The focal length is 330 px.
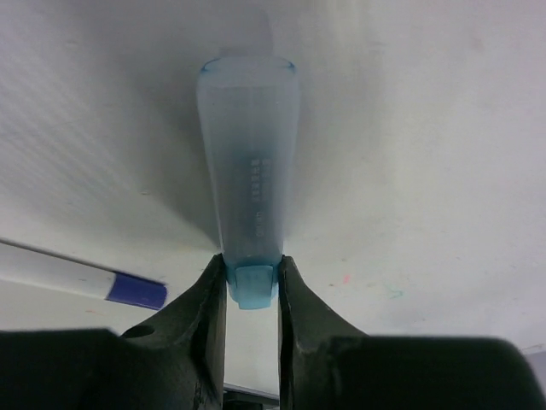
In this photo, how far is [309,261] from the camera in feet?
0.60

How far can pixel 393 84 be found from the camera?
10.0cm

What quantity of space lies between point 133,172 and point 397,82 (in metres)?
0.09

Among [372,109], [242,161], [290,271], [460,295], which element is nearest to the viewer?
[242,161]

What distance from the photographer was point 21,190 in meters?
0.11

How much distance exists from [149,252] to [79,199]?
43 mm

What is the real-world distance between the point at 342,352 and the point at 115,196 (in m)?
0.11

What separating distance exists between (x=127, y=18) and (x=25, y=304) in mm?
168

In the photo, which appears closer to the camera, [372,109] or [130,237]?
[372,109]

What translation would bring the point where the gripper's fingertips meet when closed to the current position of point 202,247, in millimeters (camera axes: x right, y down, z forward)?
(-27, -6, 6)

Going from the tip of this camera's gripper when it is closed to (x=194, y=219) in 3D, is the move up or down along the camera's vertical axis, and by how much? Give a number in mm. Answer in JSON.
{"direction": "up", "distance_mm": 19}

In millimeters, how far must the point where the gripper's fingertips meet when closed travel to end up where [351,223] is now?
47

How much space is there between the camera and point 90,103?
8.9cm

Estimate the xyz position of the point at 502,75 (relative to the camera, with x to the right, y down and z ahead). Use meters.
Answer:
(0.070, -0.041, 0.103)

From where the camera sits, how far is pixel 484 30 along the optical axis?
90 millimetres

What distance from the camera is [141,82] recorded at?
0.285 feet

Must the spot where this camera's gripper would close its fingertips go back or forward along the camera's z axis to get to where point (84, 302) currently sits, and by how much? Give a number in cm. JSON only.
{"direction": "forward", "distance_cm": 3.3}

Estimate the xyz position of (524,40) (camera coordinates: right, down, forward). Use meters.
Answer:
(0.071, -0.048, 0.095)

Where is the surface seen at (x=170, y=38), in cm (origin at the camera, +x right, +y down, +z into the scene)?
(-2.6, -4.1, 7.9)

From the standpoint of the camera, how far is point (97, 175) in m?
0.11

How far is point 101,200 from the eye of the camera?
0.12m

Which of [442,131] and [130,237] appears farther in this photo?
[130,237]

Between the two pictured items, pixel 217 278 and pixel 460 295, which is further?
pixel 460 295

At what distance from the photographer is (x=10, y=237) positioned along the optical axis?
12.8cm

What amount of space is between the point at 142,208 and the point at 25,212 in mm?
40

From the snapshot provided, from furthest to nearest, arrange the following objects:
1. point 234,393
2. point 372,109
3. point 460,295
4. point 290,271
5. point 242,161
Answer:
point 234,393 > point 460,295 > point 290,271 > point 372,109 > point 242,161

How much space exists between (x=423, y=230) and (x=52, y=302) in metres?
0.20
